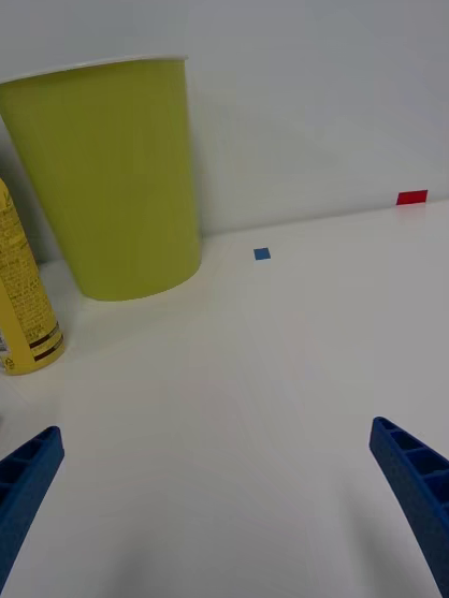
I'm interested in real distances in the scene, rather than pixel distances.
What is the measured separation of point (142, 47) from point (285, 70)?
0.179 metres

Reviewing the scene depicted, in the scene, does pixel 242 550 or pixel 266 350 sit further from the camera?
pixel 266 350

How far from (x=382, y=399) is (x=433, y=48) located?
490 mm

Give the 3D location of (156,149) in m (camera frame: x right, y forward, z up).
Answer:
(-0.066, 0.412, 0.145)

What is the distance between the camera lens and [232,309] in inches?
16.56

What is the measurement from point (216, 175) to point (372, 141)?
8.69 inches

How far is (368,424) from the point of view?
0.863ft

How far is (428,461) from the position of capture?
134 mm

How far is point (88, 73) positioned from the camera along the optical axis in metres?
0.353

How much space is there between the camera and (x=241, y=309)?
0.418 metres

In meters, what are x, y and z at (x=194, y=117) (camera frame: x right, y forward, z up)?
(-0.039, 0.558, 0.238)

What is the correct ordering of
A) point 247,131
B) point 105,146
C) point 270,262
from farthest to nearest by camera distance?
point 247,131 → point 270,262 → point 105,146

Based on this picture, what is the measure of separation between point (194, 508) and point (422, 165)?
577mm

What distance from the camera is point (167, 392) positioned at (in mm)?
318

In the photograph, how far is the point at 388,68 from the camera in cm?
54.8

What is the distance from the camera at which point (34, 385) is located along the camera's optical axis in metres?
0.348

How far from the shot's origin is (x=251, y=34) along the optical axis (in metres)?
0.519

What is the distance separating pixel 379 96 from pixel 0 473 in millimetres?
606

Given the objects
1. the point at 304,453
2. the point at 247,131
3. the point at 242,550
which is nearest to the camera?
the point at 242,550

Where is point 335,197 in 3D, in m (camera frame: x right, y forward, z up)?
(0.162, 0.623, 0.149)

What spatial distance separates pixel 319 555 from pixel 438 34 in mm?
607

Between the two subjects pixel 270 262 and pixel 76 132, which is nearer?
pixel 76 132

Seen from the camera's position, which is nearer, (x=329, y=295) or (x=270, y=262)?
(x=329, y=295)
